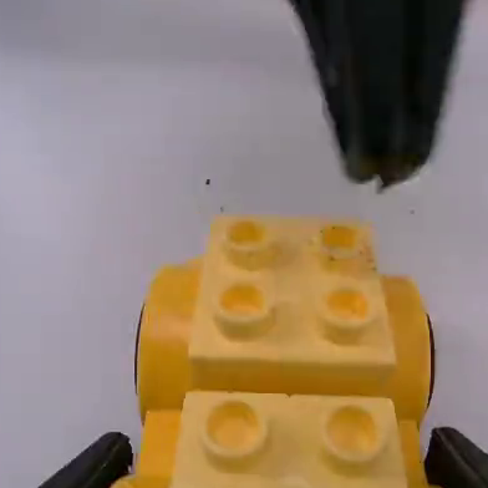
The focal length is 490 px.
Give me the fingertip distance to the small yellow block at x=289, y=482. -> roughly 1.3 in
